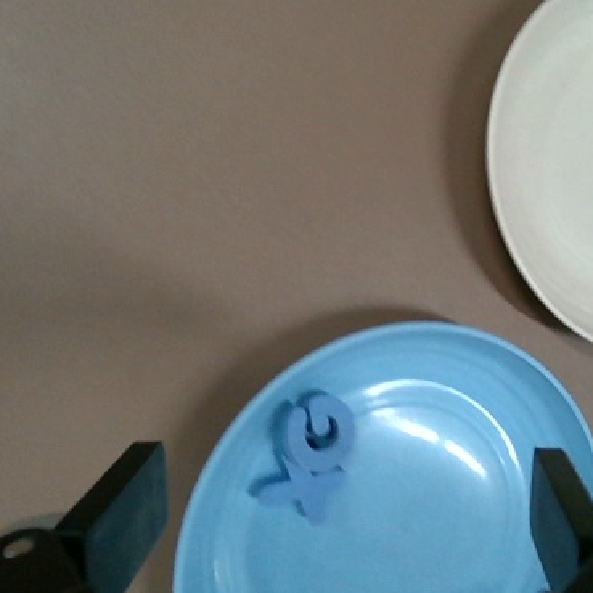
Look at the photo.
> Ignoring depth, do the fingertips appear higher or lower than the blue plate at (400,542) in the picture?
The fingertips are higher in the picture.
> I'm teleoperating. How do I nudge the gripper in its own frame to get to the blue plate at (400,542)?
In the tool frame, the offset from the fingertips to the blue plate at (400,542) is 0.6 inches right, 3.5 inches down and 4.6 inches forward.
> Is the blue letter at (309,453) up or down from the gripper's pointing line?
In the tool frame, the vertical direction toward the blue letter at (309,453) is down.
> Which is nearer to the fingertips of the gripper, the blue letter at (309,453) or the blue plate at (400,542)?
Looking at the blue letter at (309,453) and the blue plate at (400,542), the one closer to the robot's fingers is the blue letter.
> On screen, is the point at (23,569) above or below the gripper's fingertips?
The point at (23,569) appears below the gripper's fingertips in the shot.
